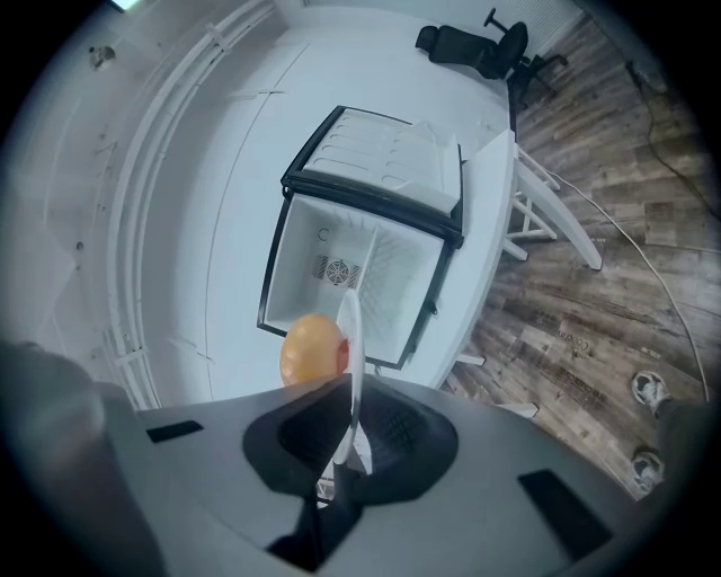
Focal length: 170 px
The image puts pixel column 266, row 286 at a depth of 44cm.
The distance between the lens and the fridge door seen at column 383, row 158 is 39cm.
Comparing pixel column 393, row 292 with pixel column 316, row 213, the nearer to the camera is pixel column 316, row 213.
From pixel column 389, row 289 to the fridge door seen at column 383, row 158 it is 43cm.
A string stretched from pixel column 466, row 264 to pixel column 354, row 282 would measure 39cm.
